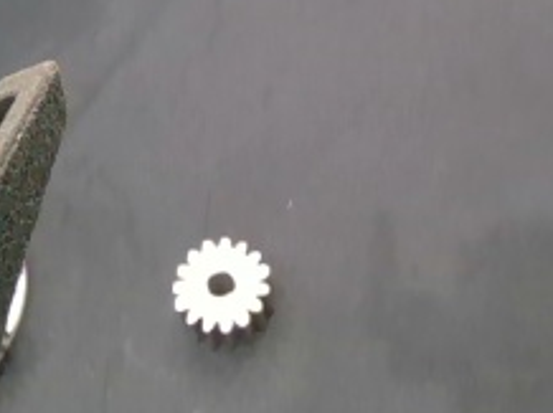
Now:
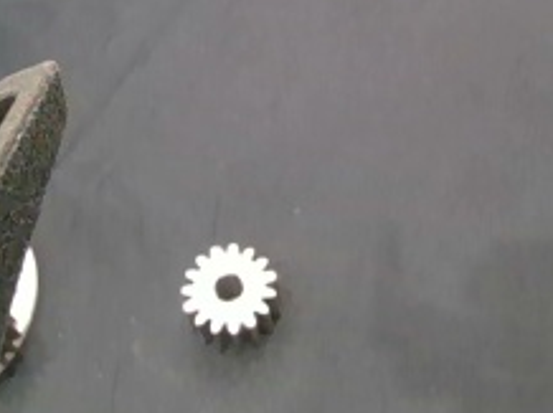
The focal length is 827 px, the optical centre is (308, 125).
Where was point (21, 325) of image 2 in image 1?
[11, 323]
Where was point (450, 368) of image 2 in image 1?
[446, 364]
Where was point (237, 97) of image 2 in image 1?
[228, 89]
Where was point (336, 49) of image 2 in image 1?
[328, 39]
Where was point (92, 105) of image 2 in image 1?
[80, 99]
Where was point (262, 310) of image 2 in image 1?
[255, 307]
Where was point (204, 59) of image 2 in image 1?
[194, 50]
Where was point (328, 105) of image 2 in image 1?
[321, 96]
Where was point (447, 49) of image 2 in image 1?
[441, 39]
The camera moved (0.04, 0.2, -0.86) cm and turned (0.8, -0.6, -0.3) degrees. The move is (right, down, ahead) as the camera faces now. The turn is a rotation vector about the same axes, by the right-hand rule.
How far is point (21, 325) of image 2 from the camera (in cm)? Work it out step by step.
Same point in image 1: (11, 323)
Lens distortion: small
Without the rotation = (11, 323) rotated by (-0.8, 0.6, 0.3) degrees = (19, 333)
Parallax in y = 333 - 325 = 8 px, too small to triangulate
Estimated depth ≈ 46.0 cm
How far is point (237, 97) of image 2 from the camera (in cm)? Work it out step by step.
Same point in image 1: (228, 89)
Lens distortion: small
Without the rotation = (228, 89) rotated by (-0.8, 0.6, 0.3) degrees = (237, 100)
Parallax in y = 100 - 97 = 3 px, too small to triangulate
Estimated depth ≈ 54.7 cm
